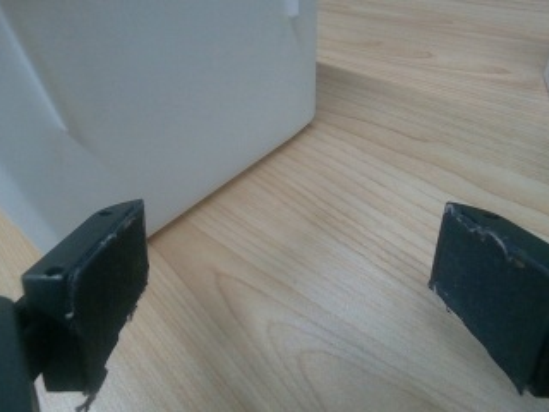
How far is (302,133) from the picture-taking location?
8.51 inches

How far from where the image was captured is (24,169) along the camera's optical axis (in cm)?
10.9

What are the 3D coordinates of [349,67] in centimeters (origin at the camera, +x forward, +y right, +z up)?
(26.8, 5.3, 9.8)

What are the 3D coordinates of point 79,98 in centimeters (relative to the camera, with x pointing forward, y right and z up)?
(11.1, -6.0, 3.3)

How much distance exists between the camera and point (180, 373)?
0.12 metres

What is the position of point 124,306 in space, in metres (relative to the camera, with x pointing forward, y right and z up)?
(0.081, -0.033, -0.022)

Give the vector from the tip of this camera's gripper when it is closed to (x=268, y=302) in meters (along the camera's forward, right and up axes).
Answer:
(0.027, -0.005, -0.030)

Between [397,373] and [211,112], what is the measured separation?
117 mm

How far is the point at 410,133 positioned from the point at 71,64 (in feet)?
0.55

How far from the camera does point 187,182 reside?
0.16m

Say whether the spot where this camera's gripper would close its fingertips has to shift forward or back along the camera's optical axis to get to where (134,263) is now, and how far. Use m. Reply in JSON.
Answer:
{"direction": "back", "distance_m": 0.026}

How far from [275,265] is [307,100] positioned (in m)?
0.09

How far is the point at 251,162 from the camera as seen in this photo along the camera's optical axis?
0.19 m

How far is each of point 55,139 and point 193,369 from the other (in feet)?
0.28

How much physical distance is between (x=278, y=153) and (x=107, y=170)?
98 mm

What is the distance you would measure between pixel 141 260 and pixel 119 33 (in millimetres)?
71

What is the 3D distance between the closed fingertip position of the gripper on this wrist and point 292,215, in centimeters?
5.9

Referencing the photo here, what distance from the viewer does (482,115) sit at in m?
0.21

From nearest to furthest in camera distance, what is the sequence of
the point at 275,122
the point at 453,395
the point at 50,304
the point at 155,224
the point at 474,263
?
the point at 50,304 → the point at 474,263 → the point at 453,395 → the point at 155,224 → the point at 275,122

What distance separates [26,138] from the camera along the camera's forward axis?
10.5 cm

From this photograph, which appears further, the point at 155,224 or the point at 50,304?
the point at 155,224

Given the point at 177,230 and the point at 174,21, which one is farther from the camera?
the point at 177,230

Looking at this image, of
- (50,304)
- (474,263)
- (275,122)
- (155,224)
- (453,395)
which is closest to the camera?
(50,304)

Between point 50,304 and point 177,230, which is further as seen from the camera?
point 177,230

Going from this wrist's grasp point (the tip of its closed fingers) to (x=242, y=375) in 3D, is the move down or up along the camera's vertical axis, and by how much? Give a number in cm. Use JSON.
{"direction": "down", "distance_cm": 4.9}

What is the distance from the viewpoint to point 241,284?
147 mm

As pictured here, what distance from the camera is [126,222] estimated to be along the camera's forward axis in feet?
0.27
